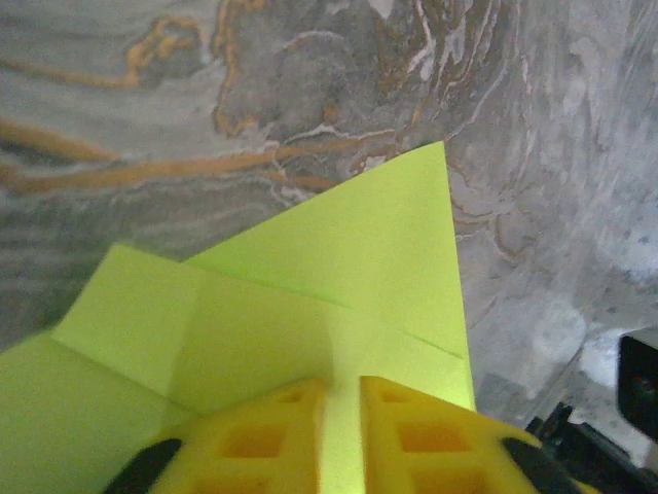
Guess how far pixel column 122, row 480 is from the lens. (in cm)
Around 5.4 cm.
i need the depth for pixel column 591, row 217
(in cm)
27.4 cm or so.
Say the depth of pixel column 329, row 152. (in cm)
About 7.1 cm from the camera.
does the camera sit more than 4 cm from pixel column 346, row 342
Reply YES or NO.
YES
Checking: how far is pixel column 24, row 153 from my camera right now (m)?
It's about 0.040 m away.
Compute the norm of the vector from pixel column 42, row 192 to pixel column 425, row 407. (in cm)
Estimated: 6.7 cm.
